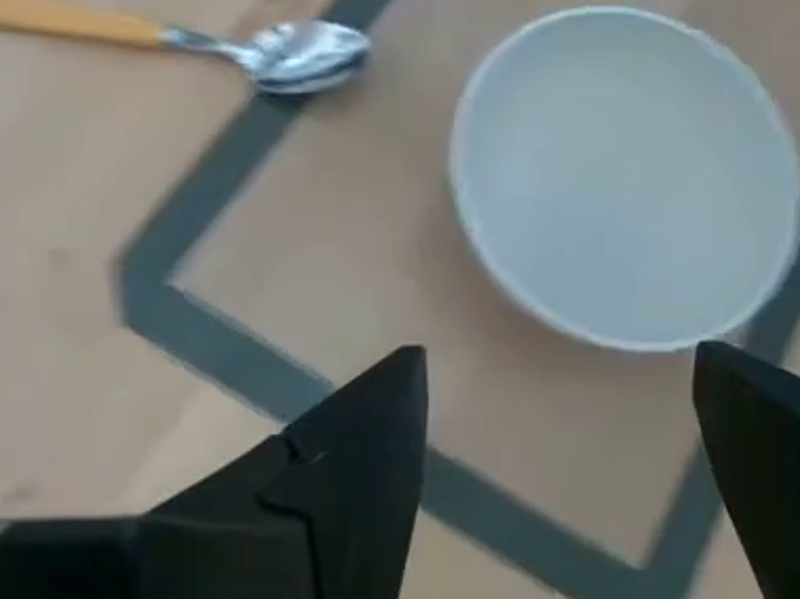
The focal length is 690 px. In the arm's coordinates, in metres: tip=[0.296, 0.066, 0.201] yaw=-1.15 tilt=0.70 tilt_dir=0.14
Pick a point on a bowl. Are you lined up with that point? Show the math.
Bowl: pixel (632, 176)
Where the gripper would land if it went straight down: (414, 435)
Error right in the image: about 0.102 m
Error up in the image: about 0.125 m
Image right, in the arm's axes = (cos(yaw), sin(yaw)) = (cos(-1.15), sin(-1.15)) = (0.408, -0.913)
Image up, in the arm's axes = (-sin(yaw), cos(yaw)) = (0.913, 0.408)
Move = error right * image right + error up * image up = 0.102 * (0.408, -0.913) + 0.125 * (0.913, 0.408) = (0.156, -0.042) m
Goal = tip + move = (0.296, 0.066) + (0.156, -0.042) = (0.452, 0.024) m
Length of the move = sqrt(0.156^2 + (-0.042)^2) = 0.162 m
Lined up (within 0.02 m)? 0.162 >= 0.02, so no
